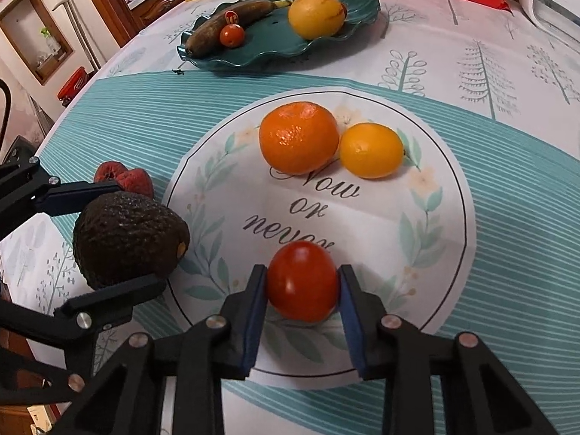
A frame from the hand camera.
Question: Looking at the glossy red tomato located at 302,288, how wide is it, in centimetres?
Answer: 3

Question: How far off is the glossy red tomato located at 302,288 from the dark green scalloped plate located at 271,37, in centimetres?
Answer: 26

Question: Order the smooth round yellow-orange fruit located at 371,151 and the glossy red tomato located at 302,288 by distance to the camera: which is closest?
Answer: glossy red tomato

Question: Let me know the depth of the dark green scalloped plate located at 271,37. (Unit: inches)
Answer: 10

